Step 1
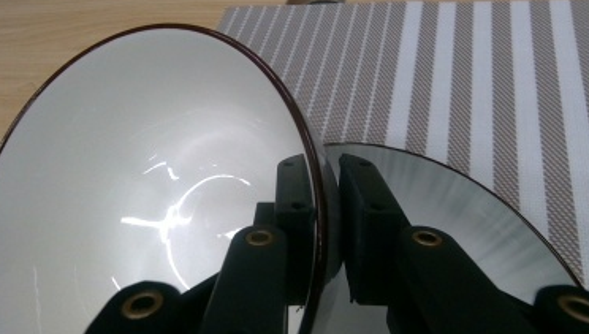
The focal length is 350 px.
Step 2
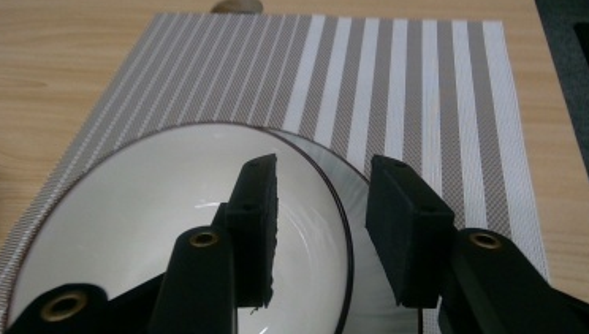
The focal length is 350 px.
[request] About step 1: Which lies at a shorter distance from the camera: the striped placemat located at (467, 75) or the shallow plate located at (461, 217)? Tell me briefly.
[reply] The shallow plate, I think.
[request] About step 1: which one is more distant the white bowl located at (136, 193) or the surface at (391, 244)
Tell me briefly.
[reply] The more distant is the white bowl located at (136, 193).
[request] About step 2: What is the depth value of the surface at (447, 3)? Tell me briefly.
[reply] I'd estimate 288 mm.
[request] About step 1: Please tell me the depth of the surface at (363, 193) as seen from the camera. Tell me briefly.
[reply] It's roughly 82 mm from the lens.
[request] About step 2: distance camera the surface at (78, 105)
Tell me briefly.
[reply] The surface at (78, 105) sits about 266 mm away.
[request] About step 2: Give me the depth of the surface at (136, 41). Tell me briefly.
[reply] Around 303 mm.
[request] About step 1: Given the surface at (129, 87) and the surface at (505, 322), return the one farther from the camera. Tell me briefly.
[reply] The surface at (129, 87) sits farther back.
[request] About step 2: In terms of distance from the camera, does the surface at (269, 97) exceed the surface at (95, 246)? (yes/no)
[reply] Yes
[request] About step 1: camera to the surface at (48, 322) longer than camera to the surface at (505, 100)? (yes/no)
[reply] No
